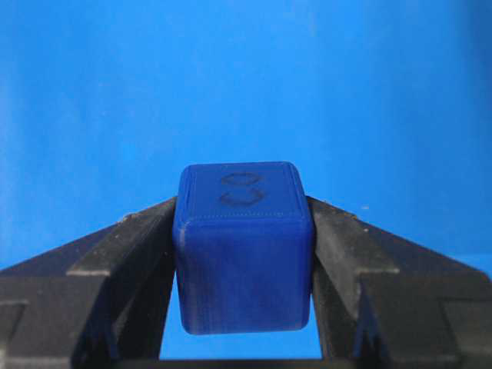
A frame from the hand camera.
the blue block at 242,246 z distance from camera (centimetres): 12.2
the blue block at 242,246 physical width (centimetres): 3.4
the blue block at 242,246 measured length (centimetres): 4.8
